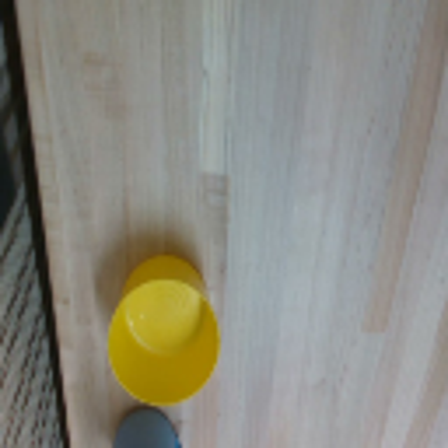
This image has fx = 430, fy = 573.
estimated width of the yellow bowl: 11.2 centimetres.
measured depth of the yellow bowl: 48.2 centimetres.
est. distance the yellow bowl at x=162, y=337 to the blue cup at x=145, y=428: 9.7 centimetres.
